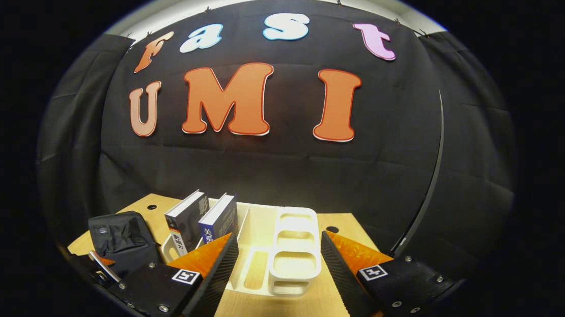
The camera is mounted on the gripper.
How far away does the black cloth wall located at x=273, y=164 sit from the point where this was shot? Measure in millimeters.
584 millimeters
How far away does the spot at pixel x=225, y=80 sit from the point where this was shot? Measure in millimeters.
488 millimeters
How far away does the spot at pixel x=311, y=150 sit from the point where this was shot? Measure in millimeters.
559 millimeters
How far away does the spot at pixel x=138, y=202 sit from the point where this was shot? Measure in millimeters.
577 millimeters
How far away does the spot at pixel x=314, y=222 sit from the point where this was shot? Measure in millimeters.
343 millimeters
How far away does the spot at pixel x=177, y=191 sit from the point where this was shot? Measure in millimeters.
666 millimeters
